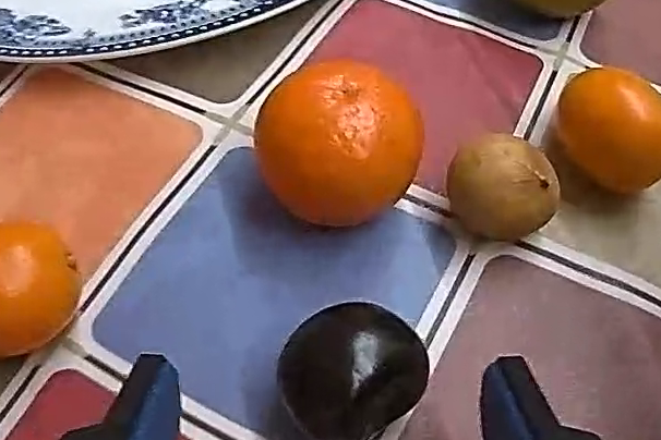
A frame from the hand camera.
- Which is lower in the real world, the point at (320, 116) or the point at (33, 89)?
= point at (33, 89)
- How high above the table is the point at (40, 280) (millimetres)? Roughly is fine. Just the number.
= 21
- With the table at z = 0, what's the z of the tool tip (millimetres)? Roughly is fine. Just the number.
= 15
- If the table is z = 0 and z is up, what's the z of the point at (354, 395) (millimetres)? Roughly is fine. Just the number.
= 20
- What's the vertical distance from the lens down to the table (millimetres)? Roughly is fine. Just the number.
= 141
